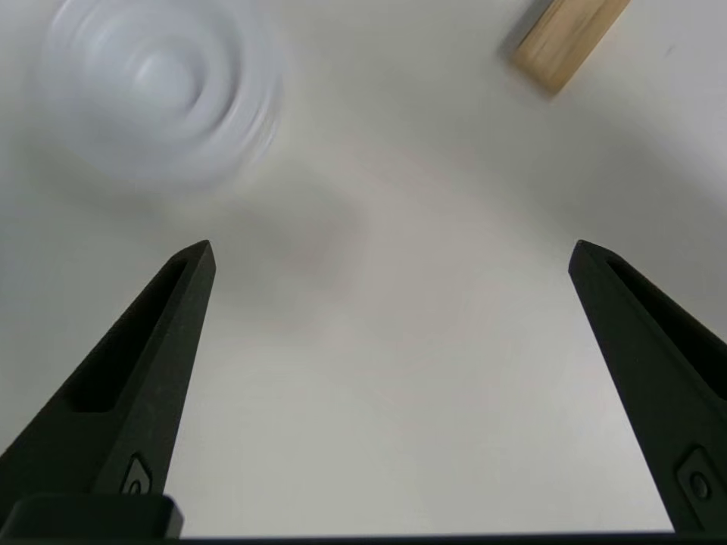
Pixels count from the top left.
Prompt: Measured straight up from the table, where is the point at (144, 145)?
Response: 0.030 m

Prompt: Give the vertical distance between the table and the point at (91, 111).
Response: 0.031 m

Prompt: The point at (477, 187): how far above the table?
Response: 0.000 m

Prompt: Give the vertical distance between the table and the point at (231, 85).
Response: 0.029 m

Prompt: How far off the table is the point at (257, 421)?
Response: 0.000 m

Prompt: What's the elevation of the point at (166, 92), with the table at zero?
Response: 0.022 m

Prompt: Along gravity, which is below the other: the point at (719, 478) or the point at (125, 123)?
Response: the point at (125, 123)

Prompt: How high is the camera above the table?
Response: 0.249 m

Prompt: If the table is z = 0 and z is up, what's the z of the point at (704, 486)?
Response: 0.169 m

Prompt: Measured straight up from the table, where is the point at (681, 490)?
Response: 0.163 m

